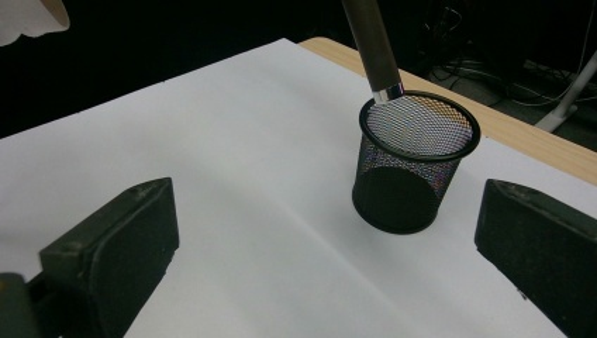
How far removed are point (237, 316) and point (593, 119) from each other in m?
1.870

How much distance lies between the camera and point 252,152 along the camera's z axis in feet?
1.190

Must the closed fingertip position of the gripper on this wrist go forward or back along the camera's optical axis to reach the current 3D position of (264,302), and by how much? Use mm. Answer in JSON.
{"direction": "forward", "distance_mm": 127}

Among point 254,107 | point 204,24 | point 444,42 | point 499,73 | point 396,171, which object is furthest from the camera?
point 444,42

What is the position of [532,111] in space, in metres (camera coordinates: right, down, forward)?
(1.129, -0.272, 1.458)

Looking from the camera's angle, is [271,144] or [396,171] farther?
[271,144]

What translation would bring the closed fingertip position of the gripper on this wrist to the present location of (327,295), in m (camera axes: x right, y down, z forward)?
(0.015, 0.094, 0.130)

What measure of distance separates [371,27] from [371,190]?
0.133 metres

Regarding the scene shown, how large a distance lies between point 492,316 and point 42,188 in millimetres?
446

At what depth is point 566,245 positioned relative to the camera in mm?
64

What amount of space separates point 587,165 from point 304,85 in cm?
37.0

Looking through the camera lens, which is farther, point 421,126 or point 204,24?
point 204,24

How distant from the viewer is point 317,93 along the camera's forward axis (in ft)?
1.472

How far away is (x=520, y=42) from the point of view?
1362mm

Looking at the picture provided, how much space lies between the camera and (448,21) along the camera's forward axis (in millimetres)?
1712

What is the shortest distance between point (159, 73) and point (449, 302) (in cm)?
80.5

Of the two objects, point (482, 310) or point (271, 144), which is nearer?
point (482, 310)

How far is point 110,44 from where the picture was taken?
0.679m

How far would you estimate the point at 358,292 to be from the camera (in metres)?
0.243

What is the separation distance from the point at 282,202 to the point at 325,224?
0.051 m

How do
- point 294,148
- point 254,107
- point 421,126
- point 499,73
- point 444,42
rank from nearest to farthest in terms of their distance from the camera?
point 421,126, point 294,148, point 254,107, point 499,73, point 444,42

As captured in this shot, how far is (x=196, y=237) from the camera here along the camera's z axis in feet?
0.928

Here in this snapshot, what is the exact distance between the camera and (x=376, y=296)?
9.46 inches

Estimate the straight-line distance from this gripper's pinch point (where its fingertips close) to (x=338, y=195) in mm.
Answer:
205

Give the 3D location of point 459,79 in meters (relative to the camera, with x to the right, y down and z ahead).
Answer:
(0.891, -0.490, 1.677)

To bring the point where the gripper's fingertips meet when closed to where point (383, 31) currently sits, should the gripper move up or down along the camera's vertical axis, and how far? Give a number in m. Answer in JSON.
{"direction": "up", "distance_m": 0.088}

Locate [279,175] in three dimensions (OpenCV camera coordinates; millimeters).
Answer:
(-20, 7, 336)
